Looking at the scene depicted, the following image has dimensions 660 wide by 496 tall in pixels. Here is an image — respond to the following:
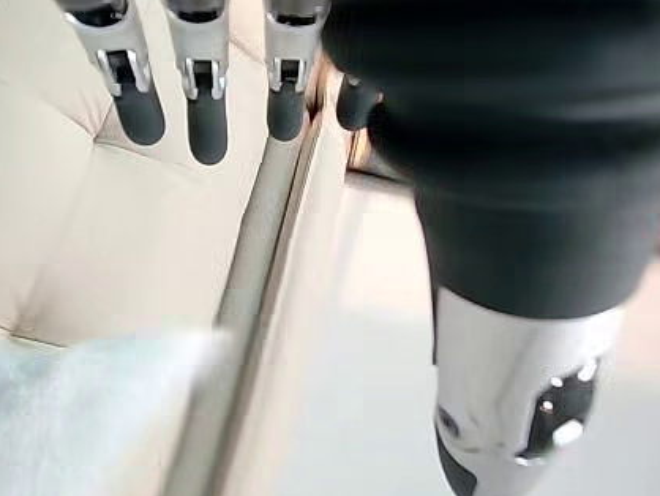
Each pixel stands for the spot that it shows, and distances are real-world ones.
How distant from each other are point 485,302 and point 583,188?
0.03 m

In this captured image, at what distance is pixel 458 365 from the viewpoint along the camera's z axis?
4.73 inches

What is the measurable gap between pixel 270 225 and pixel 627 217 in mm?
550

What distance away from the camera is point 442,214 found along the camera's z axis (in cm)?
9.1

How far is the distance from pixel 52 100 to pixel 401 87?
50.0 centimetres

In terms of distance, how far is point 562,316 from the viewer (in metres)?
0.10

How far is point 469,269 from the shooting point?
3.85 inches

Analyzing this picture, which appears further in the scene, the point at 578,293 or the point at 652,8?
the point at 578,293

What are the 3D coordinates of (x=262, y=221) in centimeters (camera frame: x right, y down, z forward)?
(-9.0, -3.5, 61.5)

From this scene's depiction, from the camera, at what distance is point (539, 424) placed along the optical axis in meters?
0.12

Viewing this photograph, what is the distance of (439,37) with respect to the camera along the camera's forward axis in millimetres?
63

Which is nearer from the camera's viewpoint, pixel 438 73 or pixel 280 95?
pixel 438 73

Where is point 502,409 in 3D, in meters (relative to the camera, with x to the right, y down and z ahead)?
(0.042, 0.039, 0.122)

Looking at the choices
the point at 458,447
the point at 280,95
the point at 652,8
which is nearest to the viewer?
the point at 652,8

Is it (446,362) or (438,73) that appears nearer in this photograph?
(438,73)

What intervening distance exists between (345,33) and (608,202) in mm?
47

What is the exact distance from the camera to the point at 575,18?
0.06 metres

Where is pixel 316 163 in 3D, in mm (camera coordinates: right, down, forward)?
(-21, -119, 663)

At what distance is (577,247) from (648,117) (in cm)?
2.3

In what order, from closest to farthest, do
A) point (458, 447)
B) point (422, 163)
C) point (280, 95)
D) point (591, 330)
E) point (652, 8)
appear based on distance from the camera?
point (652, 8) → point (422, 163) → point (591, 330) → point (458, 447) → point (280, 95)

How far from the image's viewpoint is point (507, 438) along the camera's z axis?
0.13 metres

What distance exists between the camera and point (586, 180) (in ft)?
0.24
